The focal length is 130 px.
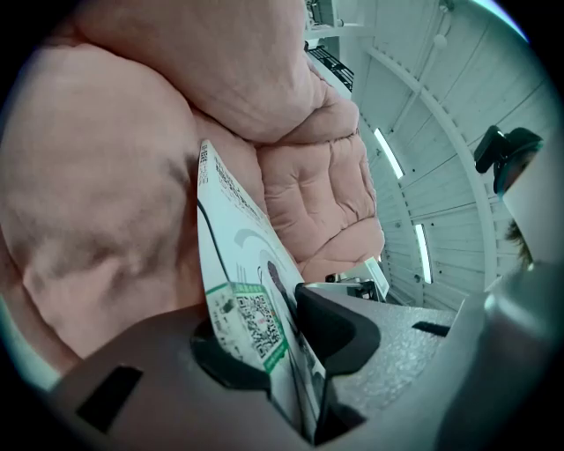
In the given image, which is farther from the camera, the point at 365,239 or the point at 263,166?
the point at 365,239

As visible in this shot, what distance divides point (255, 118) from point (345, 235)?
46.9cm

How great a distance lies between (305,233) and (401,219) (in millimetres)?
3910

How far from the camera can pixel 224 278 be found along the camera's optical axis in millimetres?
62

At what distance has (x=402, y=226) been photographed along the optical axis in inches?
113.63

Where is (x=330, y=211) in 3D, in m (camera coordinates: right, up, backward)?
(0.170, 0.045, -0.466)

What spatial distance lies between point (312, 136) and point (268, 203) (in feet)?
0.793

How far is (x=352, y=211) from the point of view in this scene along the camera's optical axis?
1.671 feet

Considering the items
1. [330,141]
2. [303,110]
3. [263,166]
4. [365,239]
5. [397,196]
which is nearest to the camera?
[303,110]

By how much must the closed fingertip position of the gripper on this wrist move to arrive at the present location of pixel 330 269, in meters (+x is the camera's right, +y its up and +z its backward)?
(0.145, -0.097, -0.300)

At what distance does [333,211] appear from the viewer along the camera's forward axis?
47.4 cm

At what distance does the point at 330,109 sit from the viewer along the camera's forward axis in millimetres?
297

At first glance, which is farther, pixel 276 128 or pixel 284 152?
pixel 284 152

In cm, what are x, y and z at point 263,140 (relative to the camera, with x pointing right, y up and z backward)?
(-4.5, 19.7, -28.1)

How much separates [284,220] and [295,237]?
0.209 feet

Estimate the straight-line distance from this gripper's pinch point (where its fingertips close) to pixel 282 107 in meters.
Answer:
0.292

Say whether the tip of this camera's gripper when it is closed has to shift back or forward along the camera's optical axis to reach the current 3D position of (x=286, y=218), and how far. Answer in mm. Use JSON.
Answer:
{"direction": "forward", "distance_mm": 271}

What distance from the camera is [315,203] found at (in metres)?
0.439

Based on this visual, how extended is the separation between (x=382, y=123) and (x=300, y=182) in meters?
3.685

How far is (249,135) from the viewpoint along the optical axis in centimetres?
23.9

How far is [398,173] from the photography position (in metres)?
2.090

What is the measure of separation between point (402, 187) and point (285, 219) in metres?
3.599

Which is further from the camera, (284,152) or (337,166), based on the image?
(337,166)

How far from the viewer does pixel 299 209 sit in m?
0.404

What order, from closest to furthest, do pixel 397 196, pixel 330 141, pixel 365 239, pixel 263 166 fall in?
pixel 263 166 → pixel 330 141 → pixel 365 239 → pixel 397 196

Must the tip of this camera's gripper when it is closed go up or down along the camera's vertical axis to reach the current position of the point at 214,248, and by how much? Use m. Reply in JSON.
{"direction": "up", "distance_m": 0.040}

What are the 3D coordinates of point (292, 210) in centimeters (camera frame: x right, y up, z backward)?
(2.6, 4.1, -38.7)
